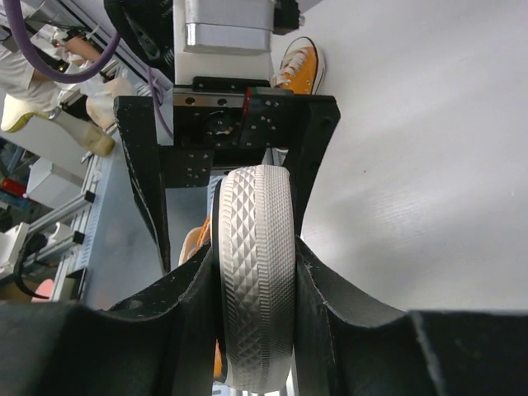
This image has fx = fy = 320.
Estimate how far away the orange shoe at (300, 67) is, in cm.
56.0
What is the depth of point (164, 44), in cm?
23.0
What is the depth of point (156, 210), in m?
0.205
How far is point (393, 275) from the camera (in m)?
0.357
